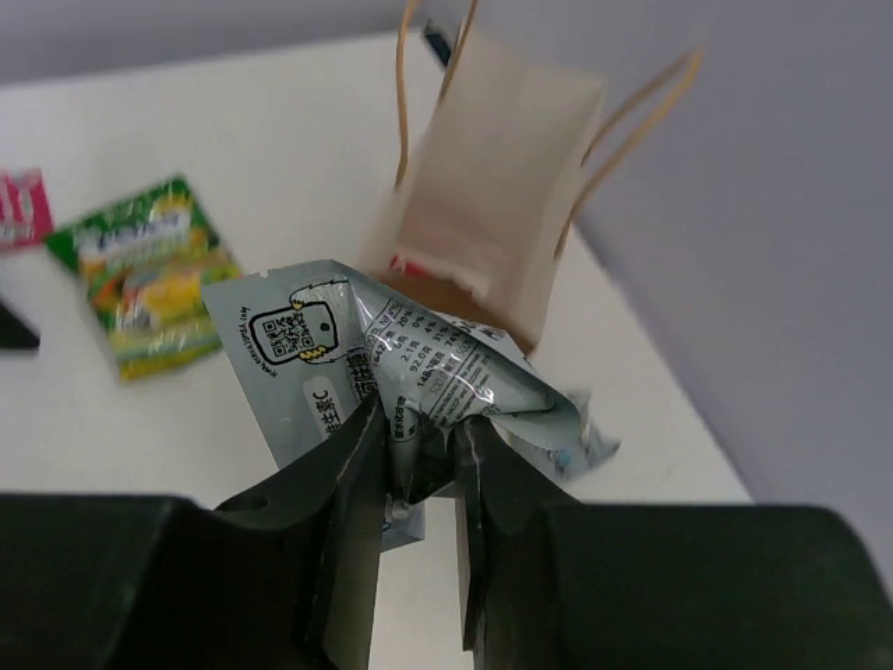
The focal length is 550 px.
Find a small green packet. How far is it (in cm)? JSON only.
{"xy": [144, 254], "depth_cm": 48.8}
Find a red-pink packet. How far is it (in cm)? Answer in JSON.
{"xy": [25, 219], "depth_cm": 50.8}
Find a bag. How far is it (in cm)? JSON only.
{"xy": [491, 189], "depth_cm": 47.0}
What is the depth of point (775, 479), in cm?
53.6
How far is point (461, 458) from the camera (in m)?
0.098
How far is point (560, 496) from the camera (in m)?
0.078
